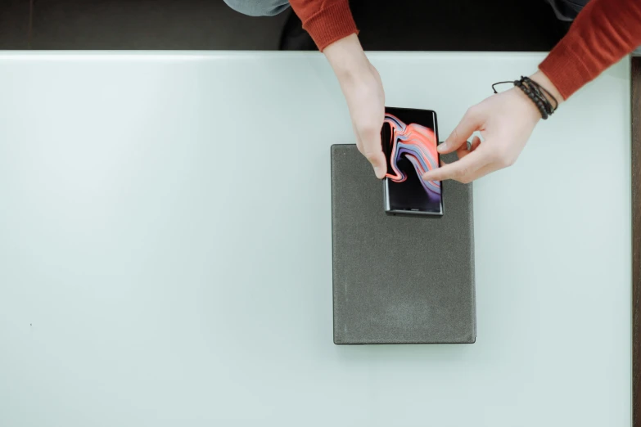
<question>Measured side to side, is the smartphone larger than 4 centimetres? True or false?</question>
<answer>True.</answer>
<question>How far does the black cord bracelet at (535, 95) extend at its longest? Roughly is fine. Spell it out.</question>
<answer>Eight centimetres.</answer>
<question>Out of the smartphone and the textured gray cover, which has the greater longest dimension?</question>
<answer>The textured gray cover.</answer>
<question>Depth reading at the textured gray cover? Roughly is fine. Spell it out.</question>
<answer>Ninety centimetres.</answer>
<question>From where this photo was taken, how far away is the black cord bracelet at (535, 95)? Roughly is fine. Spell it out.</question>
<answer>Eighty-four centimetres.</answer>
